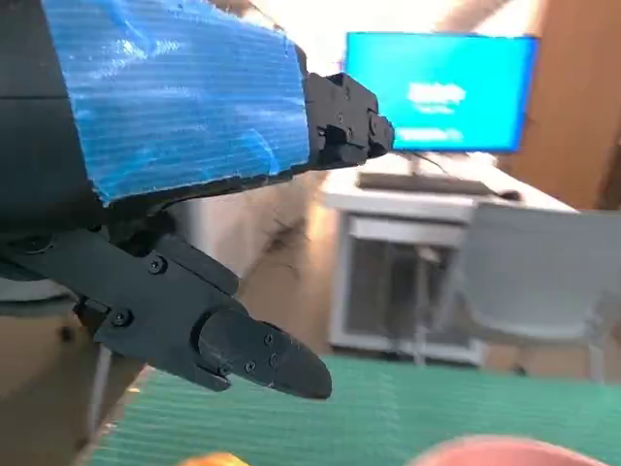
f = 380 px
Question: Any idea how far the surface at (561, 133) is from the surface at (401, 236)? Round it. Tell me briefly.
Answer: About 2.83 meters, straight-line.

Question: From where the camera is, is the surface at (63, 402) the more distant one compared to the surface at (360, 64)?
Answer: yes

Question: Tell me the distance between the camera and the surface at (411, 214). Round it. Tell me briefly.
Answer: About 1.13 meters.

Question: Compute the depth of the surface at (561, 133) in camera coordinates. Round it. Tell me briefly.
Answer: The surface at (561, 133) sits about 3.15 meters away.

